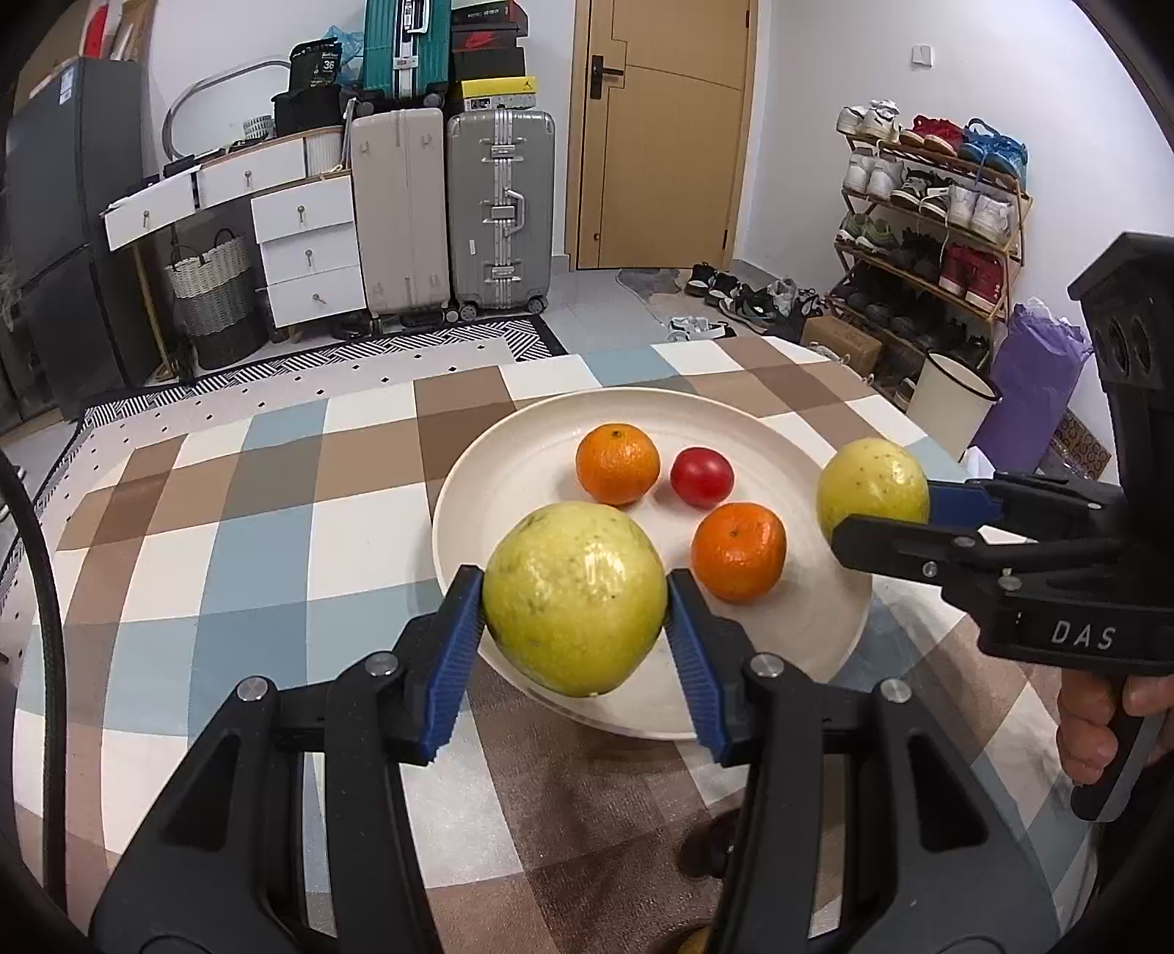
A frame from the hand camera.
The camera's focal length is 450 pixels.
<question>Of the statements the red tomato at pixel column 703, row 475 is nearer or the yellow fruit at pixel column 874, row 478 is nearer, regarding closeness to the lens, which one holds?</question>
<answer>The yellow fruit is nearer.</answer>
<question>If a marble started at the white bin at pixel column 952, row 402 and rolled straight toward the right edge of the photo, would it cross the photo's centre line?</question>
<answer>No.</answer>
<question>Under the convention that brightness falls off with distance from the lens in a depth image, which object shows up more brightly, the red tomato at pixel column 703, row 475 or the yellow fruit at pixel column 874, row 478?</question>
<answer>The yellow fruit.</answer>
